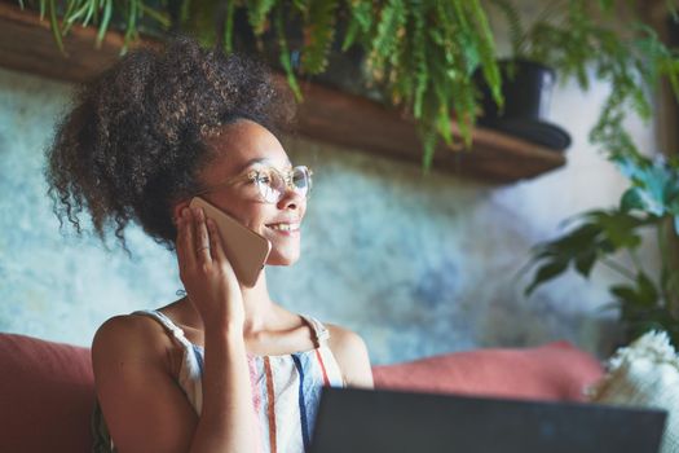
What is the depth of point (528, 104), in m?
2.232
